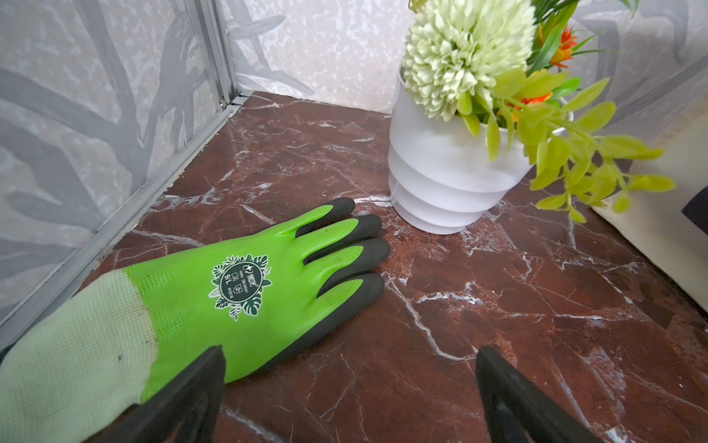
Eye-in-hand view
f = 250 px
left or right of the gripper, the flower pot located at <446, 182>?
right
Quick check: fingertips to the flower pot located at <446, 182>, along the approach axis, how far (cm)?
11.5
